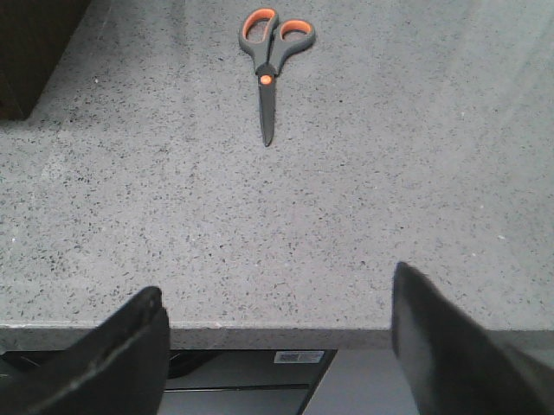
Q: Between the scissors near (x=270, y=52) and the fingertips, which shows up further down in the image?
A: the fingertips
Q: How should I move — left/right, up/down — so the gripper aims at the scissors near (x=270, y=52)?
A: 0.010 m left, 0.057 m up
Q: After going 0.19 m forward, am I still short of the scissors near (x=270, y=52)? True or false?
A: true
